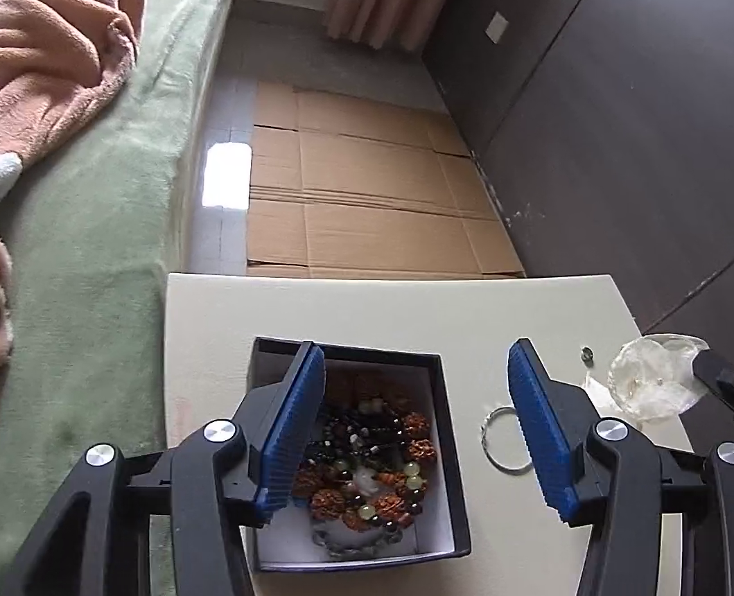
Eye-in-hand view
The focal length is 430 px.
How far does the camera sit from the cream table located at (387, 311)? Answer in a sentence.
It's about 32.0 cm away.

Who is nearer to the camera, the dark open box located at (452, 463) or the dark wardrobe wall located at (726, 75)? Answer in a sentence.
That would be the dark open box.

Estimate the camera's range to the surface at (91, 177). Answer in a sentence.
The depth is 29.4 cm.

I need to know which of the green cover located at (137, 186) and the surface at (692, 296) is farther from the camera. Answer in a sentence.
The surface at (692, 296) is more distant.

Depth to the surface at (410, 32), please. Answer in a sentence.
I'd say 143.8 cm.

